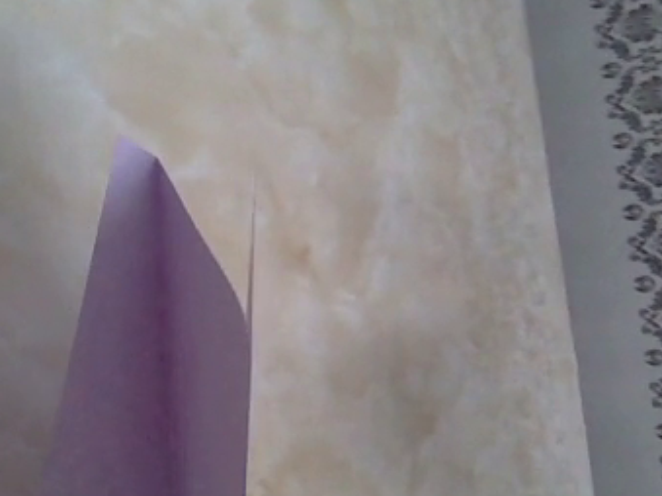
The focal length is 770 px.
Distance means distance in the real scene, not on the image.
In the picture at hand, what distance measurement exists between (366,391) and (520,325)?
0.717 ft

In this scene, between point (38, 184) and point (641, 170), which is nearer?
point (38, 184)

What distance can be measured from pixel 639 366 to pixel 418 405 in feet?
1.23

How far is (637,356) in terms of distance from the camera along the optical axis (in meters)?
0.65

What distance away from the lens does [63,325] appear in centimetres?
17.1

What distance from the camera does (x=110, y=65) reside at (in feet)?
0.66

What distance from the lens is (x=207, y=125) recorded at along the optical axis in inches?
9.29

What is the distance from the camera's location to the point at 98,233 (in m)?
0.18

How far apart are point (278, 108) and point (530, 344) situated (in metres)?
0.29

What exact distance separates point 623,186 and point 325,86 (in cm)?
43.0

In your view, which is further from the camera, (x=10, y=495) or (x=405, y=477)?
(x=405, y=477)

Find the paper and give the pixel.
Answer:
[145,422]

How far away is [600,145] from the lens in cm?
67.6

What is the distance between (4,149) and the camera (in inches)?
6.52

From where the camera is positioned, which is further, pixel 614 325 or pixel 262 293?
pixel 614 325

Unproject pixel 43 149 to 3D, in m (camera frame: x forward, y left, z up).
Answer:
(0.176, 0.067, 0.023)

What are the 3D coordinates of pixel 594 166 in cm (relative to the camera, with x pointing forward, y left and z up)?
(67.7, -21.6, 6.6)

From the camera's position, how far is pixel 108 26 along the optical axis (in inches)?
8.01
